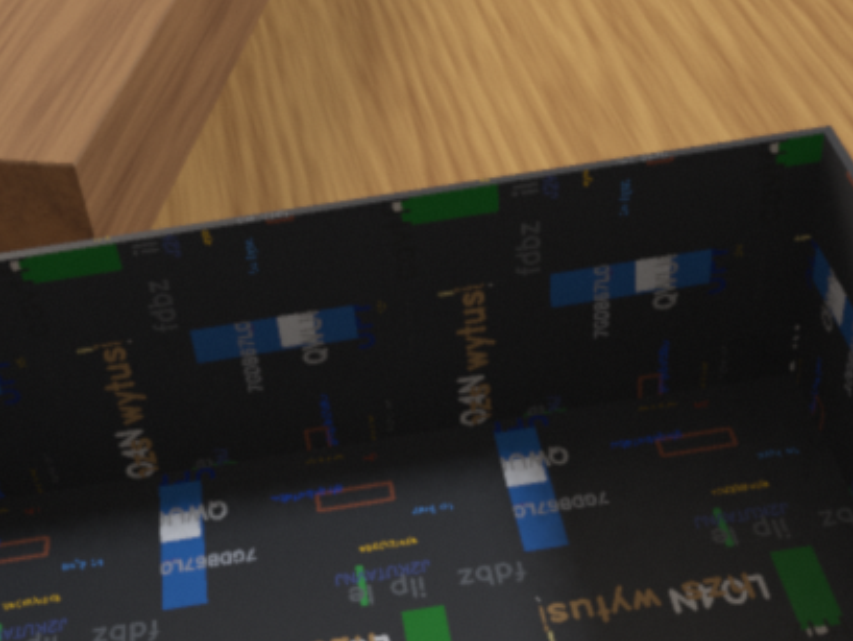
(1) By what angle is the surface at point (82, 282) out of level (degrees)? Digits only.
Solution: 90
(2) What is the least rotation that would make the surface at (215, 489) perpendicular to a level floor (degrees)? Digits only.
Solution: 90
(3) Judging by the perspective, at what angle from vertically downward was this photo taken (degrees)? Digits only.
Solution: 48
